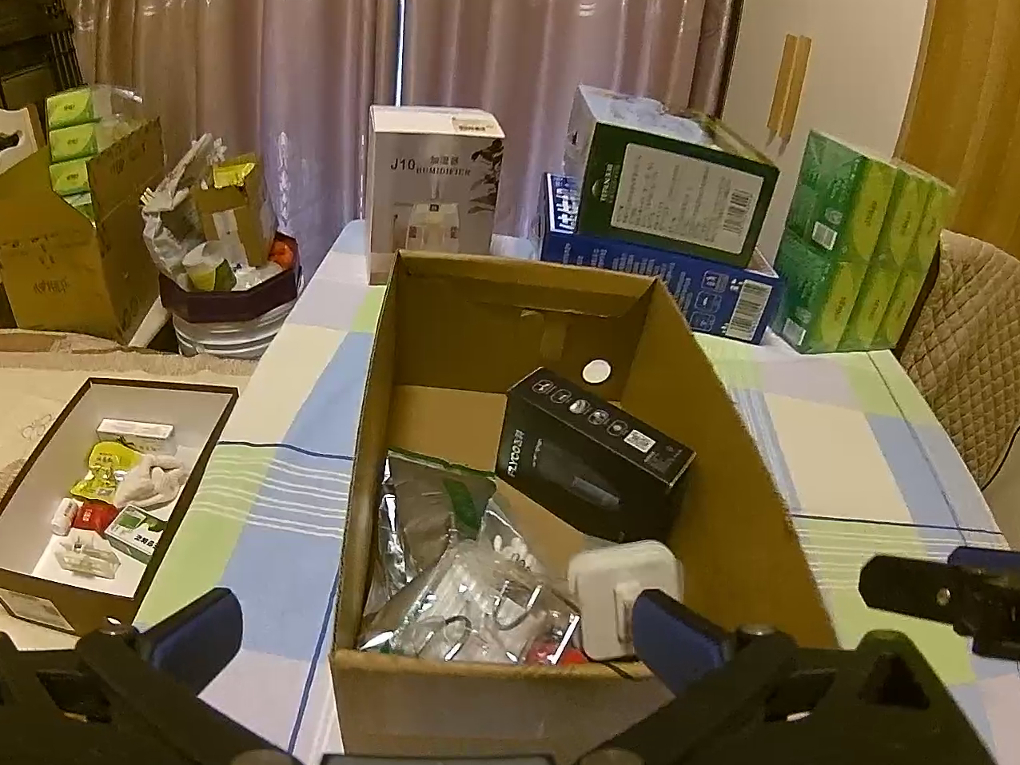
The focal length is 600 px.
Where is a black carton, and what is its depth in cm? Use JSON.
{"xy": [611, 475], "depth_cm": 37.4}
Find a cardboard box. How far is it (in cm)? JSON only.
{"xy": [464, 327], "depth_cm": 48.0}
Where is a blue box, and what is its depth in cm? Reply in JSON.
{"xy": [731, 302], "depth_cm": 60.7}
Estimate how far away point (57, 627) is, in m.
0.576
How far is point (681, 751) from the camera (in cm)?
6.0
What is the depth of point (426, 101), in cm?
139.3
